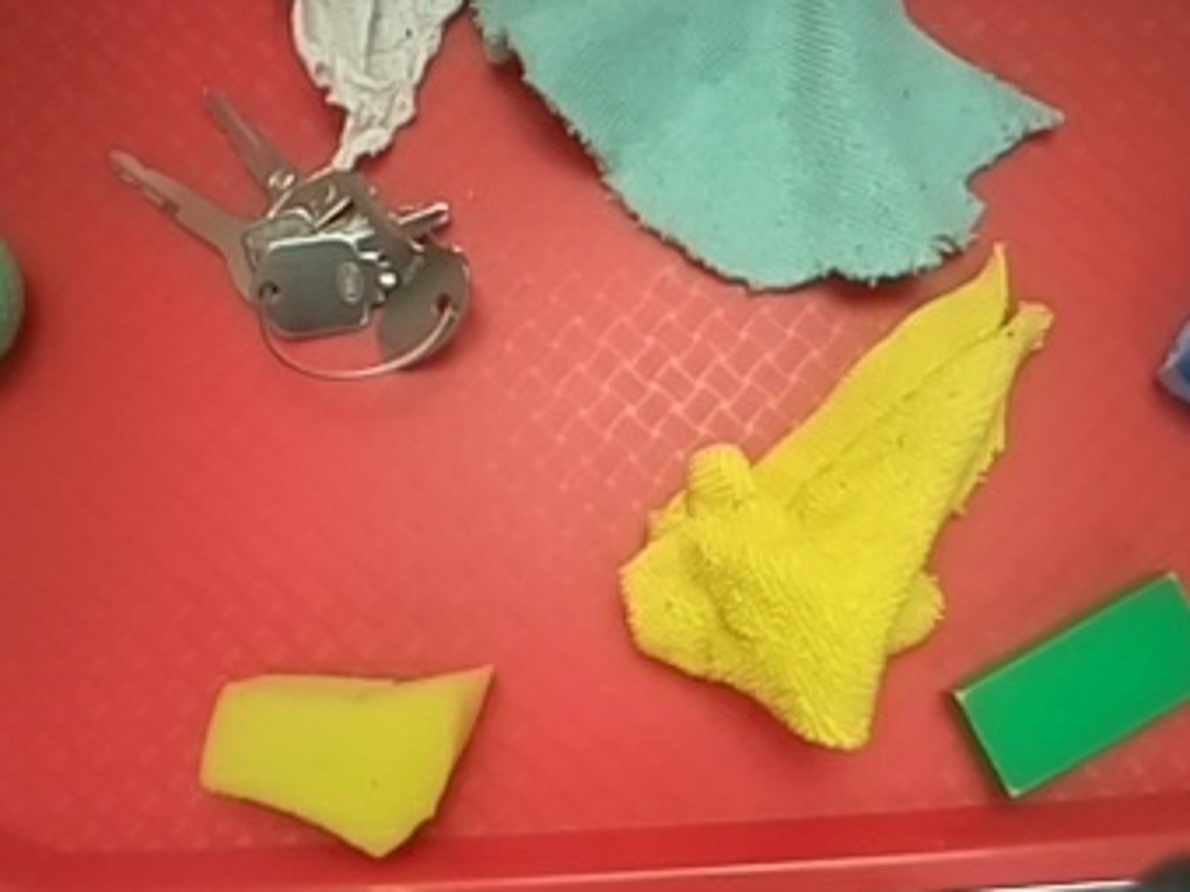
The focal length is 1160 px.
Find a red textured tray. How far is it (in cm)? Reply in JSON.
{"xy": [677, 848], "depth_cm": 27.4}
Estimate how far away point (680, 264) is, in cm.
28.8
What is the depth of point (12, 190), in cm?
28.7
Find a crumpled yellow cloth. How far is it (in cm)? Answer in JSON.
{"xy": [827, 547], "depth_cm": 27.1}
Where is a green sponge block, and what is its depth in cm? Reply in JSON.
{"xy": [1086, 687], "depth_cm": 27.2}
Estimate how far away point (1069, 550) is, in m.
0.287
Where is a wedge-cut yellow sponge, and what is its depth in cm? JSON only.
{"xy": [344, 753], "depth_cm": 26.6}
